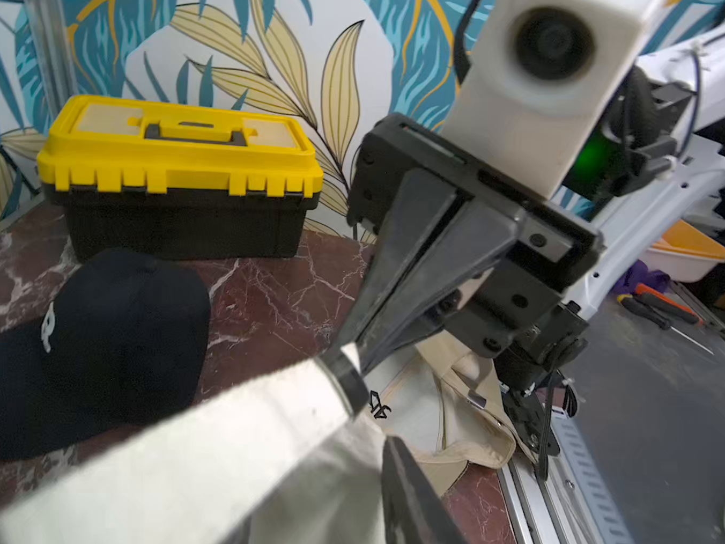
- After turning this image 90 degrees to the left, is the yellow-lidded toolbox at pixel (x=178, y=182) in the top or bottom half?
- bottom
- Would taping a card over the left half of the image leave the yellow-lidded toolbox at pixel (x=178, y=182) mostly uncovered?
- no
